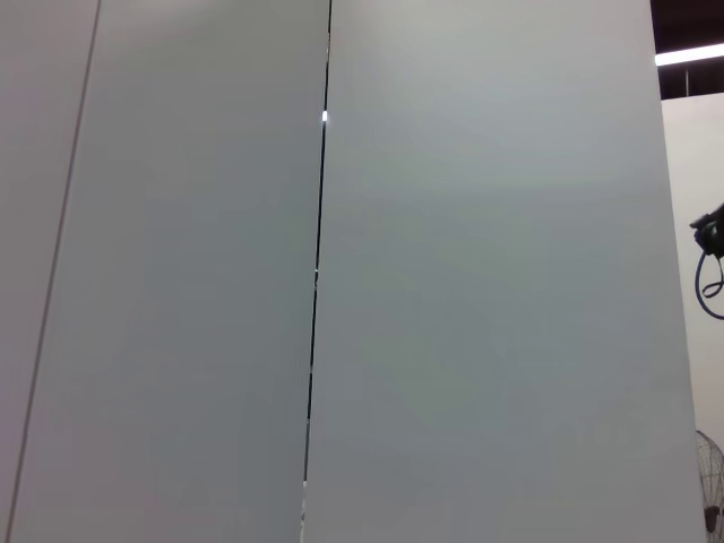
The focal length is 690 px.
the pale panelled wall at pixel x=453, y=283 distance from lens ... 780 mm
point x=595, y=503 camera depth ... 671 mm
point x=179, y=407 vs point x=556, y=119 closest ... Point x=179, y=407
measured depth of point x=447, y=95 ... 847 mm
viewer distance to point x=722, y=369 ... 2396 mm
